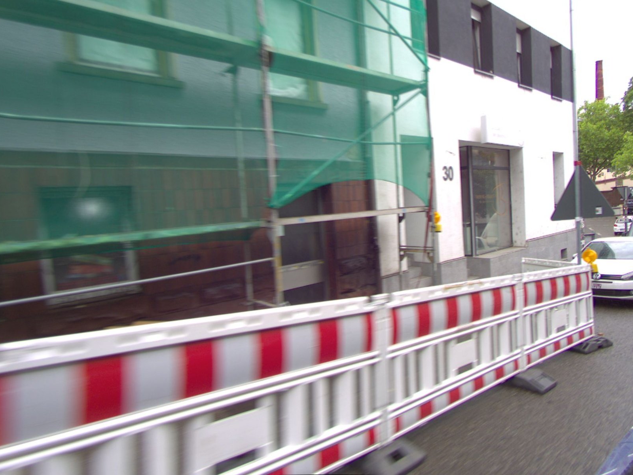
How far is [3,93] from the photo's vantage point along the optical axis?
12.6 ft

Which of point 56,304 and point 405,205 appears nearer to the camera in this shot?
point 56,304

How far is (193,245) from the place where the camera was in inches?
194

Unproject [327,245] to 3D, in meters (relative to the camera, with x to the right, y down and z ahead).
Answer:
(0.19, 0.12, 6.62)

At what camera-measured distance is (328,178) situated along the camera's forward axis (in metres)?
5.90

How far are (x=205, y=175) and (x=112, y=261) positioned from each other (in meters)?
1.46

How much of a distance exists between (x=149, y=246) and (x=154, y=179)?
0.78m

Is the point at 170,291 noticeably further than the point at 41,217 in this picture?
Yes

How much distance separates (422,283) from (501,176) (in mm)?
5174

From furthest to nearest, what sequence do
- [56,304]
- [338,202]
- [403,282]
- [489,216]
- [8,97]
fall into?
[489,216], [403,282], [338,202], [56,304], [8,97]

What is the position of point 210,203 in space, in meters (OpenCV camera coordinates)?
(-1.32, -0.41, 4.94)

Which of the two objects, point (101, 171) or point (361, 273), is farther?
point (361, 273)

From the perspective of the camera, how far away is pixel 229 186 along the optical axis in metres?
5.07

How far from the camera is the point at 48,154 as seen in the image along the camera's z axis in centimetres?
382

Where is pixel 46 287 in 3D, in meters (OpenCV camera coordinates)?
(-2.74, 0.49, 4.08)

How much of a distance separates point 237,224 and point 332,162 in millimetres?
1696

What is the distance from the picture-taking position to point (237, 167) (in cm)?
505

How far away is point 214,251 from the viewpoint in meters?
5.14

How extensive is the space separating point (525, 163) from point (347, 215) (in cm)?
770

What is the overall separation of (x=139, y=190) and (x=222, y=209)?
99 cm

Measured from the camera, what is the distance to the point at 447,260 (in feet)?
27.2

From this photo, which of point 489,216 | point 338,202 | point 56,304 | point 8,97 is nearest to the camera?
point 8,97

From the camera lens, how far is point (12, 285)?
3.86 meters
